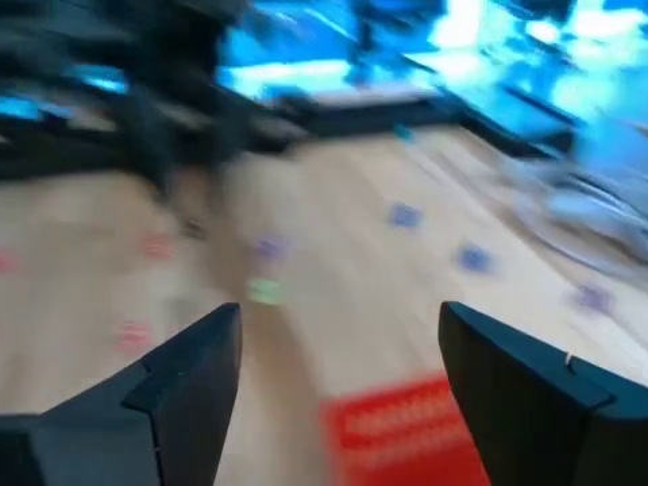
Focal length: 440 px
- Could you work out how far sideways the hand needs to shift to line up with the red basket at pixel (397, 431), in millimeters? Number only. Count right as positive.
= +35
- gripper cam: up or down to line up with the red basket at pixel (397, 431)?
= down
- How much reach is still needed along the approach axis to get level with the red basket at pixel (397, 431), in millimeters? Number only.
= 74
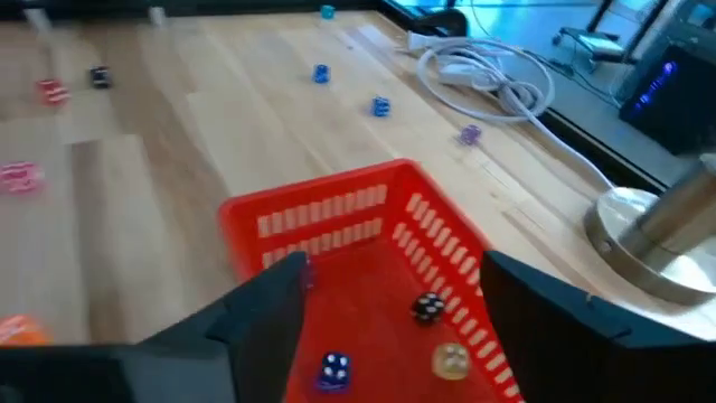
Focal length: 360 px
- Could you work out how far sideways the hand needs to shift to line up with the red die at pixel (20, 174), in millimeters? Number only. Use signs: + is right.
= -221
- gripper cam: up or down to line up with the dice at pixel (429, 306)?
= down
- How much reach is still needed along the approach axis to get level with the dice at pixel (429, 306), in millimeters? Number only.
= 67
